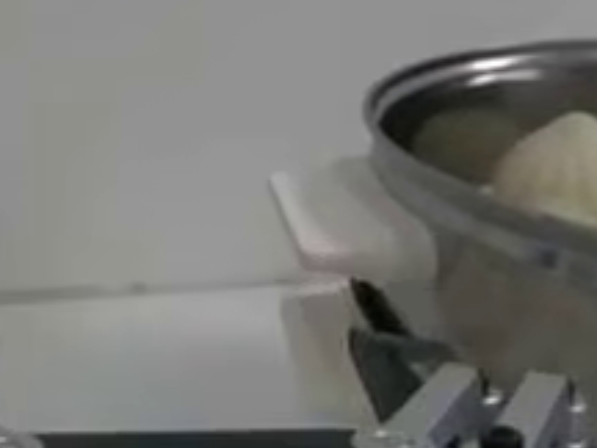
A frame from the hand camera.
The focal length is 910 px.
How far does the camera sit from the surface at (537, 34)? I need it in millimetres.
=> 697 mm
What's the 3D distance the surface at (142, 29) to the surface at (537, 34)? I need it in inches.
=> 11.3 in
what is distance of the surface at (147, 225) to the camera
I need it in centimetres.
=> 68.5 cm
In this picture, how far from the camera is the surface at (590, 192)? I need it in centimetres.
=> 43.1 cm
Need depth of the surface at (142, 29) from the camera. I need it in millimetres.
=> 629 mm
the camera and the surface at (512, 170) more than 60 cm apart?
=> no
